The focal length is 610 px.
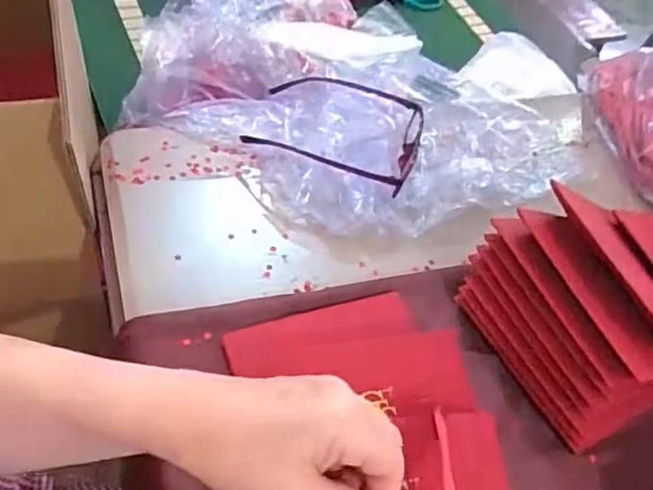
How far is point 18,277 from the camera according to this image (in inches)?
20.84

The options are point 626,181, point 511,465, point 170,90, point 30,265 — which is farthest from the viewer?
point 170,90

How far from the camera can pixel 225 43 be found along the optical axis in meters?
0.65

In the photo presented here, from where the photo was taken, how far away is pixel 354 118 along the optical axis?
1.714ft

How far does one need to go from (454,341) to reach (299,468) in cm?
21.6

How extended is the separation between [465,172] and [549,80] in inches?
20.62

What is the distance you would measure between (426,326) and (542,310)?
0.273 ft

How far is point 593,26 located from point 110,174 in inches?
67.76

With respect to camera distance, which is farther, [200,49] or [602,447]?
[200,49]

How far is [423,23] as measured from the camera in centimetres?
130.6

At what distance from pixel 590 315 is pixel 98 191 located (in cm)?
40.8

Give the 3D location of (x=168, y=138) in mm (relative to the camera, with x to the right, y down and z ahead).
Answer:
(-141, -95, 547)

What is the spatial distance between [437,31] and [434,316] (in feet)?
3.25

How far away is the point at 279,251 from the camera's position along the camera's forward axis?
1.594 feet

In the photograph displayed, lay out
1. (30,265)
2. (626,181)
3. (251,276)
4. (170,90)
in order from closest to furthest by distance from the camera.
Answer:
(251,276) → (30,265) → (626,181) → (170,90)

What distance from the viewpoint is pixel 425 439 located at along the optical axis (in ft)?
1.27

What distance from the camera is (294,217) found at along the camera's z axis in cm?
50.9

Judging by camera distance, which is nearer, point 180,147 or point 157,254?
point 157,254

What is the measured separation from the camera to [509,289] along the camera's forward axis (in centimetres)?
44.7

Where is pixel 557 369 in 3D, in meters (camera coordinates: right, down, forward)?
(0.158, 0.086, 0.416)

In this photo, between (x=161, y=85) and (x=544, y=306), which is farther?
(x=161, y=85)

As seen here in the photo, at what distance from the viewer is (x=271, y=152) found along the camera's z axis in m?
0.54

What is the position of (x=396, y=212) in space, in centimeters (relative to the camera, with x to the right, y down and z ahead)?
(5.9, -2.7, 52.3)
